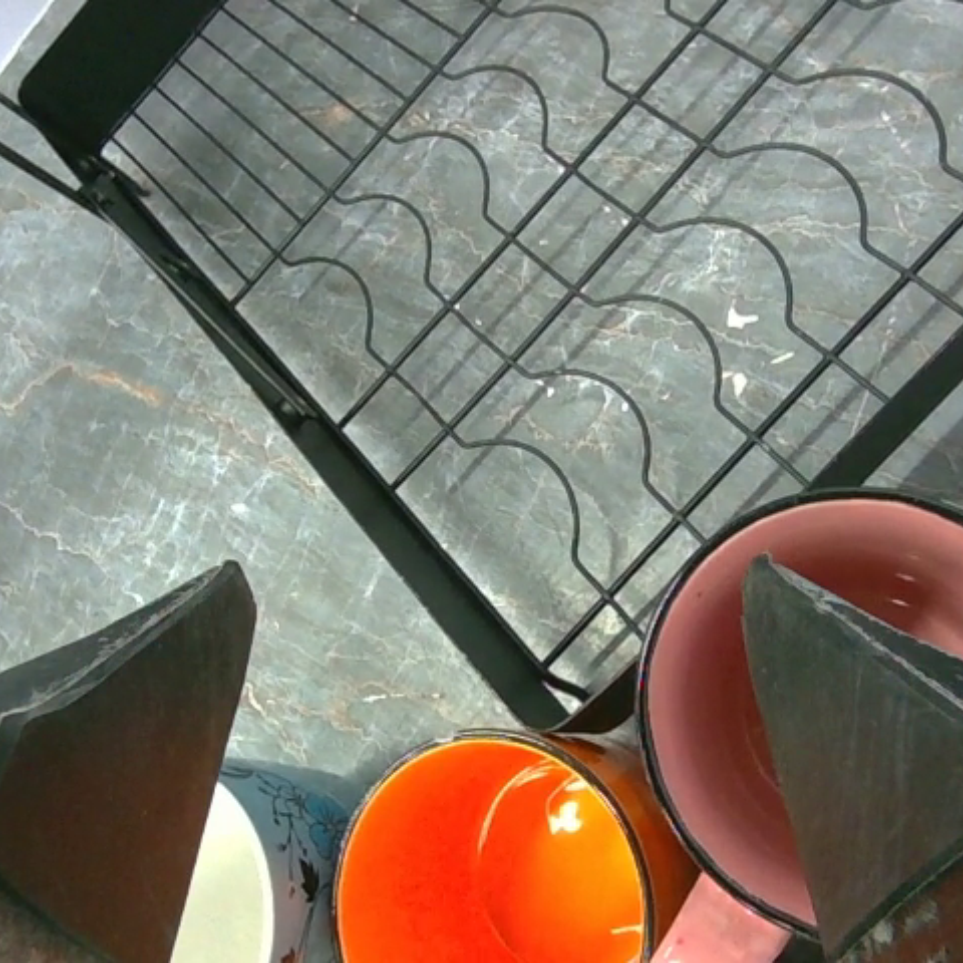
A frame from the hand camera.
[request] A gripper heading camera-right to come level with the pink cup near (911, 560) halts here. Which error is this, overshot or stopped short?
[reply] stopped short
[request] In a horizontally flipped copy of this photo, which side of the pink cup near (911, 560) would the orange cup near (516, 863) be on: left or right?
[reply] right
[request] Using the usual image convention with the origin at the top-left corner, which has a greater row index: the orange cup near (516, 863) or the pink cup near (911, 560)?
[reply] the orange cup
